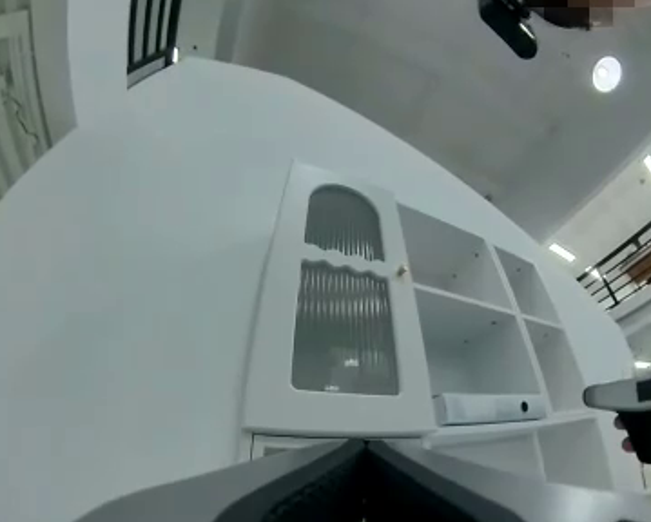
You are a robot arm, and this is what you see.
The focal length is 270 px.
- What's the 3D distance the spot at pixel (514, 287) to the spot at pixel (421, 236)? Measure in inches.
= 19.1
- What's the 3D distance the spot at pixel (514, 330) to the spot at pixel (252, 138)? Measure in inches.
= 52.4
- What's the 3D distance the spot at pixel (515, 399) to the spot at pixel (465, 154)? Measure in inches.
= 207.6
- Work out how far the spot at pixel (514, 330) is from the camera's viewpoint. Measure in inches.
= 25.8
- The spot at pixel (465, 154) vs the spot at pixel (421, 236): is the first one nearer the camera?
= Nope.
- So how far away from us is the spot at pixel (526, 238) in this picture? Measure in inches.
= 70.4
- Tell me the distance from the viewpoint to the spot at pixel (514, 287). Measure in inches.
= 38.1
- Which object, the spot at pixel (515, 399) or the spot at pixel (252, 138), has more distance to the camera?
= spot at pixel (252, 138)
